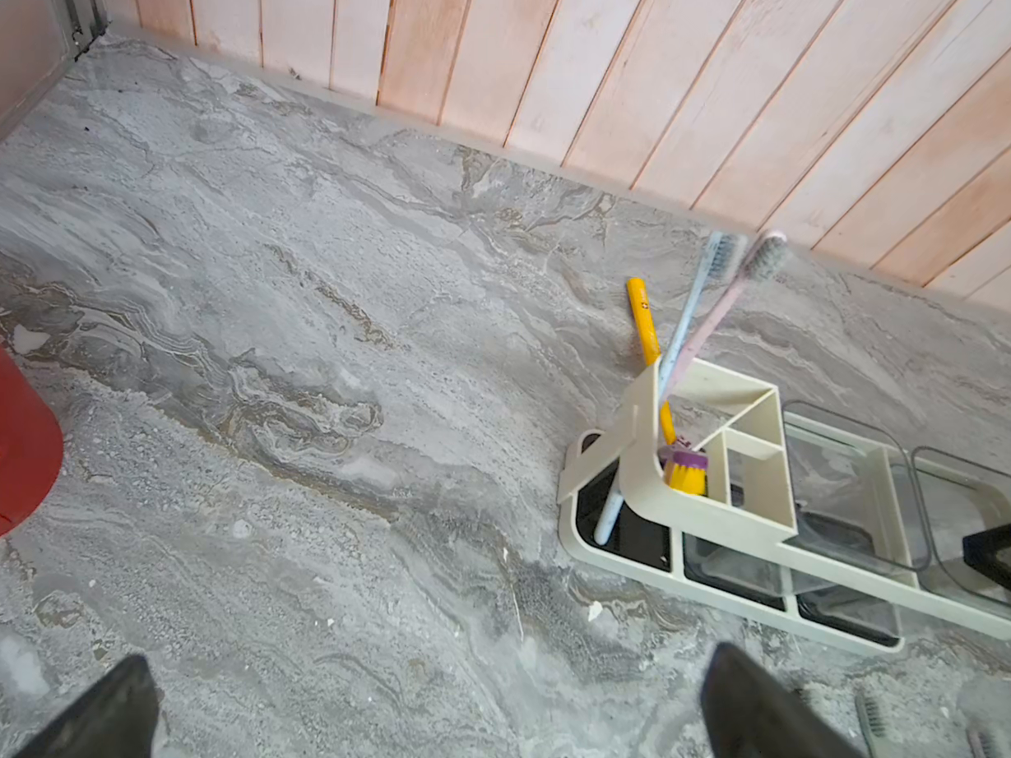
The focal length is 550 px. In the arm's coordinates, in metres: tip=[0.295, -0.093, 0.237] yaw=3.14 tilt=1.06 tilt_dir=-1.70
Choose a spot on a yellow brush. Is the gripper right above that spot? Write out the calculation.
Yellow brush: at (633, 286)
Where the gripper would land: (333, 720)
Gap right in the image ≈ 0.223 m
Gap up in the image ≈ 0.289 m
Image right, in the arm's axes = (cos(yaw), sin(yaw)) = (cos(3.14), sin(3.14)) = (-1.000, 0.002)
Image up, in the arm's axes = (-sin(yaw), cos(yaw)) = (-0.002, -1.000)
Move = gap right * image right + gap up * image up = 0.223 * (-1.000, 0.002) + 0.289 * (-0.002, -1.000) = (-0.224, -0.289) m
New position = tip + move = (0.295, -0.093) + (-0.224, -0.289) = (0.071, -0.382) m
Length of the move = sqrt((-0.224)^2 + (-0.289)^2) = 0.366 m
Lined up (within 0.02 m)? 0.366 >= 0.02, so no
